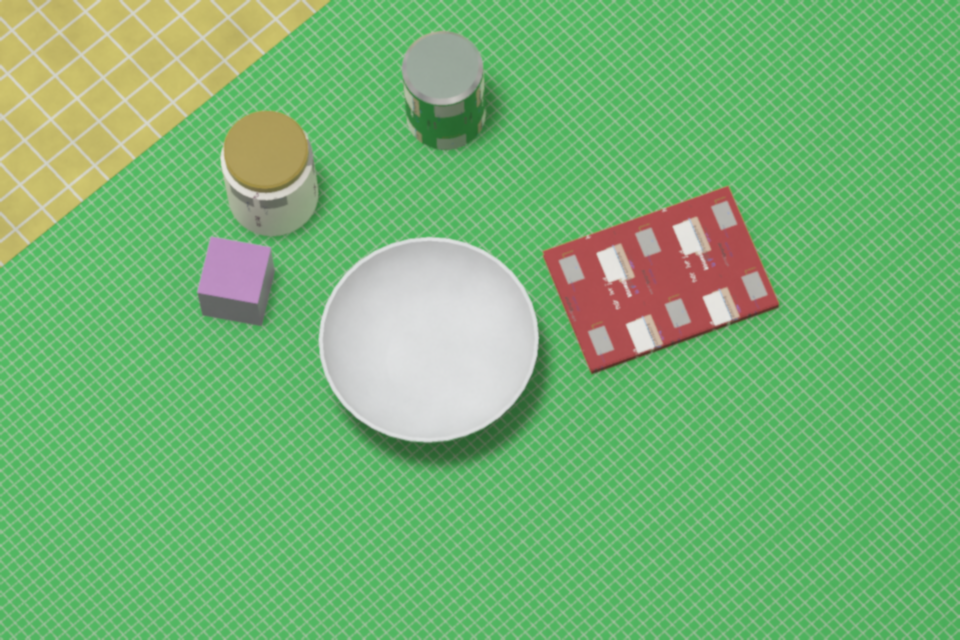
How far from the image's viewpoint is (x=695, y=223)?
398.5 centimetres

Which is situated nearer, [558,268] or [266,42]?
[558,268]

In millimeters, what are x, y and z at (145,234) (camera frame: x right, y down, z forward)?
(-310, -79, 4005)

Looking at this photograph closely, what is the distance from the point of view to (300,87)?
13.309ft

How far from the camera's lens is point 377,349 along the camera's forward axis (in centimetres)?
395.1

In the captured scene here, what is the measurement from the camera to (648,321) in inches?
155.51

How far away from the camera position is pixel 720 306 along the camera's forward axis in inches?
155.67

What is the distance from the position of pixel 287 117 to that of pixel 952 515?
70.0 centimetres

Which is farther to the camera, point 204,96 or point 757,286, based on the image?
point 204,96

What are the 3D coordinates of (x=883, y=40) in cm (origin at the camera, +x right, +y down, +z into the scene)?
(37.9, -26.2, 406.2)

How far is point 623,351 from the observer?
155.10 inches

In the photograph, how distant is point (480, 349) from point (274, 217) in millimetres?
224

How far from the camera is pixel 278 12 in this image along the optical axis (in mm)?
4844

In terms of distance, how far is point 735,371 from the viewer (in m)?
3.94

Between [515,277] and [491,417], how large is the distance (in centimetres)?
13.2

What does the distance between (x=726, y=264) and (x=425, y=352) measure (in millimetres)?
288
